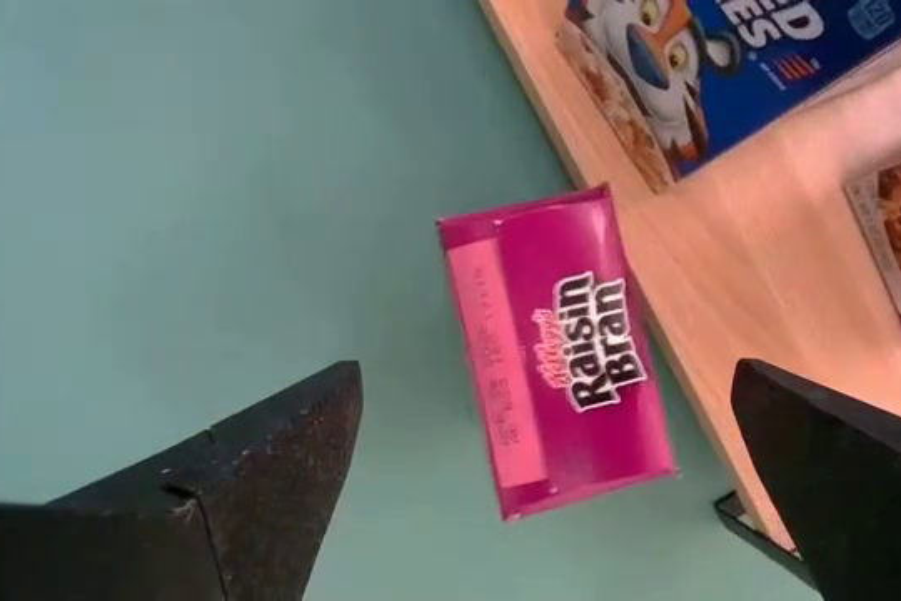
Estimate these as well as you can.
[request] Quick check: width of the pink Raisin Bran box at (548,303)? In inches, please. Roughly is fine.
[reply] 2 inches
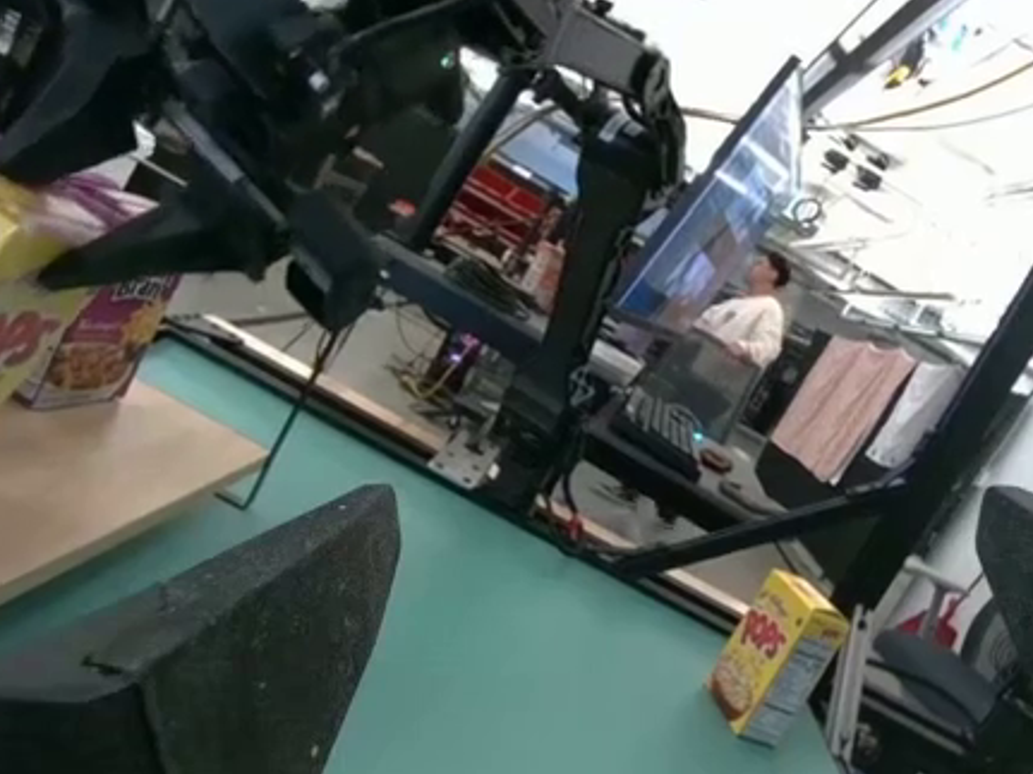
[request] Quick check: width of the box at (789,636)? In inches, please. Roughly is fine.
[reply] 3 inches
